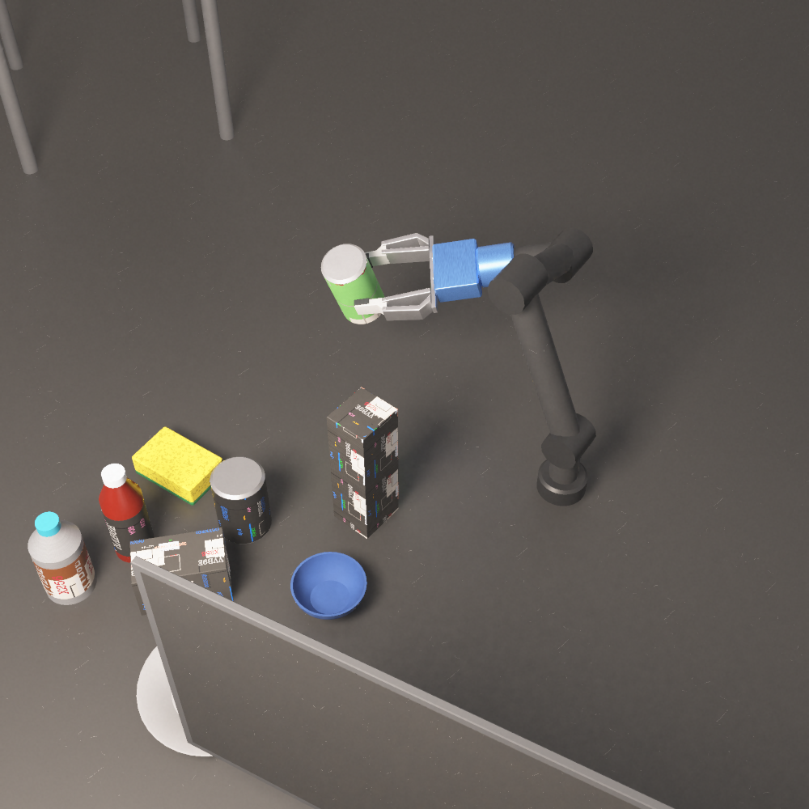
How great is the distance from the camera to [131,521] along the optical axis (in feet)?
4.93

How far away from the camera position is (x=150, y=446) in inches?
65.28

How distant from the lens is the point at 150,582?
39.37 inches

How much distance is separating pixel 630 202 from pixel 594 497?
2.296 feet

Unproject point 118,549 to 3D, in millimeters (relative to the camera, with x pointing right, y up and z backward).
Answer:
(-391, -198, -1550)

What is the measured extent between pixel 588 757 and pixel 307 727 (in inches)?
18.34

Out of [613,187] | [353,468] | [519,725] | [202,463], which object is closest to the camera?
[519,725]

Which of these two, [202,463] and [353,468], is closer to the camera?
[353,468]

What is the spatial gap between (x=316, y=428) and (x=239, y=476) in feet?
0.76

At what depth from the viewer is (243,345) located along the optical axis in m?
1.85

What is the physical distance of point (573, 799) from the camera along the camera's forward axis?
0.90 meters

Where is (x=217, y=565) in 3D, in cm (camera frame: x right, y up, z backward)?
(-24.3, -20.9, -147.0)

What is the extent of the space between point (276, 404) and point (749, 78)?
130.5 cm

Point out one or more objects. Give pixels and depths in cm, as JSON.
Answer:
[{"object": "bottle", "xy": [61, 560], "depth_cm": 145.0}]

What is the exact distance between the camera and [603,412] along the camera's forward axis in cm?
175.2

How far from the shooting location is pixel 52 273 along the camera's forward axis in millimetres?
1970

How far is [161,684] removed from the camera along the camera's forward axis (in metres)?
1.43

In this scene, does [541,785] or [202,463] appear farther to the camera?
[202,463]
